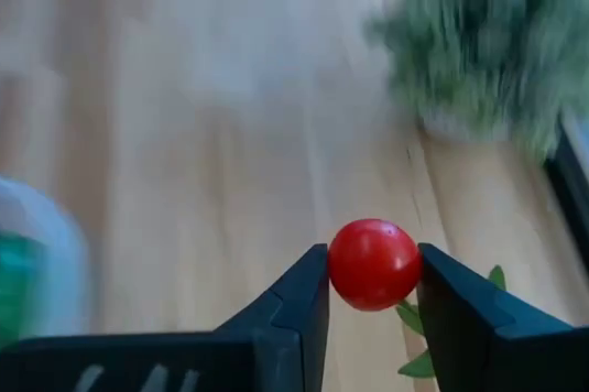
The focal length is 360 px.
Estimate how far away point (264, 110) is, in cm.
27.3
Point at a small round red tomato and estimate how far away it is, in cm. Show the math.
Pixel: (375, 264)
Edges: (339, 230), (405, 296)
Apparent size = sqrt((405 - 339)**2 + (296 - 230)**2) = 93 px
True size ~ 2.5 cm
Depth = focal length * true size / apparent size = 360 * 2.5 / 93 = 9.7 cm
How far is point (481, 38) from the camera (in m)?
0.22
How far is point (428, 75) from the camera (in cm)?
24.5
